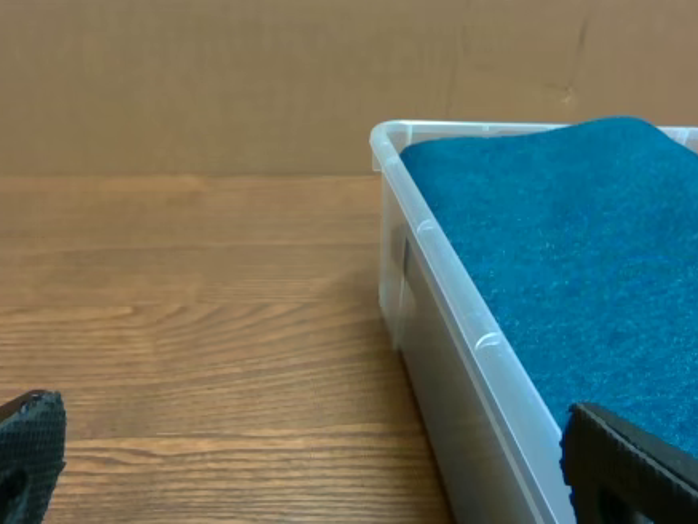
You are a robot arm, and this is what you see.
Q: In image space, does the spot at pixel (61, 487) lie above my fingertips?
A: No.
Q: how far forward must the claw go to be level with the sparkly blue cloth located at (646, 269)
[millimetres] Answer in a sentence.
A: The remaining forward travel before the fingers are even with the sparkly blue cloth is 128mm.
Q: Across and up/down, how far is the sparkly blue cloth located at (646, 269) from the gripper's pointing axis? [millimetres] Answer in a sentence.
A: To center the sparkly blue cloth located at (646, 269) on the tool axis, the gripper moves 148mm to the right and 40mm down.
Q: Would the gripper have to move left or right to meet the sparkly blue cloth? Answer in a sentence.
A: To center on the sparkly blue cloth, the arm must translate right.
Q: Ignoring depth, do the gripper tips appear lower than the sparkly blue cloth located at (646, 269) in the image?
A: Yes.
